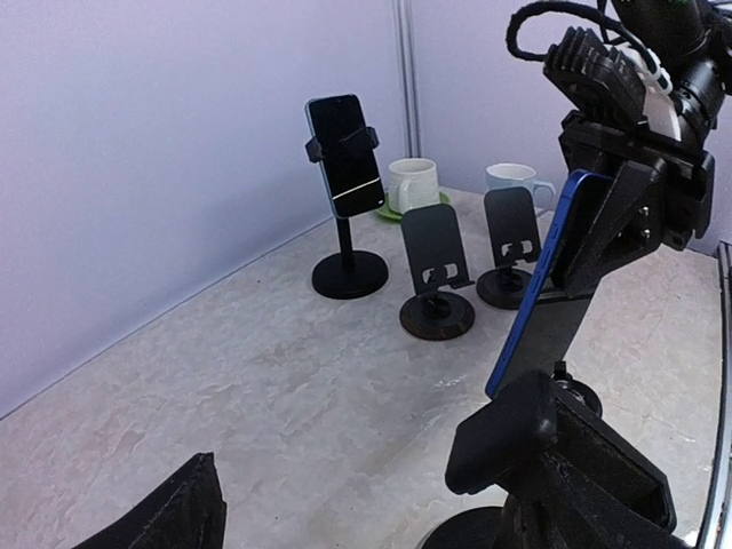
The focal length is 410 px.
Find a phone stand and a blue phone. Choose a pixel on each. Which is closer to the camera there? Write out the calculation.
Phone stand: at (436, 315), depth ≈ 49.0 cm
Blue phone: at (570, 313), depth ≈ 22.6 cm
Comparison: 22.6 < 49.0
Closer: blue phone
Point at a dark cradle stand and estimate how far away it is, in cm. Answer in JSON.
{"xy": [355, 273], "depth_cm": 58.4}
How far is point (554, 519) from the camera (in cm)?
7.6
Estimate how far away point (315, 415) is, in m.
0.388
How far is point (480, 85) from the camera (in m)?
0.786
